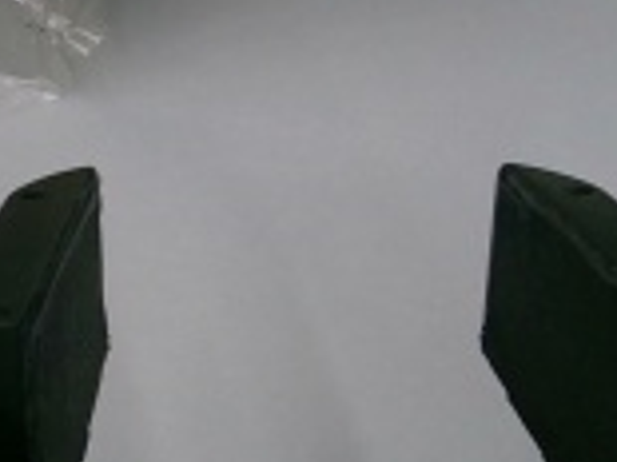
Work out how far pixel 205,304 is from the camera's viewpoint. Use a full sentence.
The photo places pixel 205,304 at a depth of 9.0 inches.
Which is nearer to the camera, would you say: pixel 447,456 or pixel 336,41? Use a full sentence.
Out of pixel 447,456 and pixel 336,41, closest to the camera is pixel 447,456.
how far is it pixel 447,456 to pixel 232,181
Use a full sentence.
As the crow flies, pixel 447,456 to pixel 232,181 is 3.8 inches.
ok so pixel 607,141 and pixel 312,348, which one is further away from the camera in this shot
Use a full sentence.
Of the two, pixel 607,141 and pixel 312,348, the farther is pixel 607,141.
